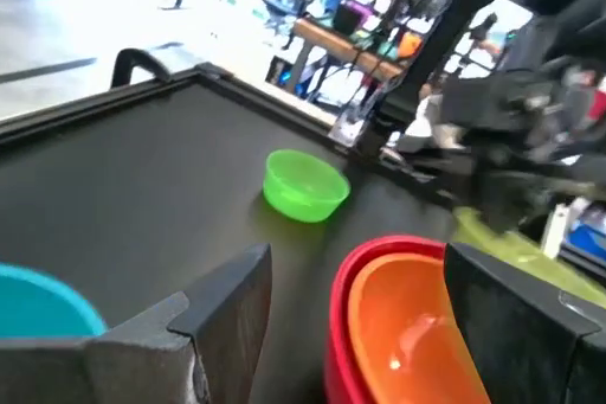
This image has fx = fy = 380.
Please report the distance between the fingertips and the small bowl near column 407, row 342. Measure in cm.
approximately 27.5 cm

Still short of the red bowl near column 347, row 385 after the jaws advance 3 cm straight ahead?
yes

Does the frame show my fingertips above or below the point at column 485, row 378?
above

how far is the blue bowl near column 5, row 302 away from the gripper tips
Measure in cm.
approximately 24.2 cm

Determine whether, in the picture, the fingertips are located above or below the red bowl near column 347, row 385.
above

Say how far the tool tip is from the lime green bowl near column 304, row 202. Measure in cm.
approximately 38.3 cm

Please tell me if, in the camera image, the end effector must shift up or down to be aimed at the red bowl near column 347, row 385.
down

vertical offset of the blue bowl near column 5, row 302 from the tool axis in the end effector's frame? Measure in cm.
down by 8.5 cm

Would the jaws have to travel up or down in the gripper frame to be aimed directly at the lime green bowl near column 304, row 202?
down

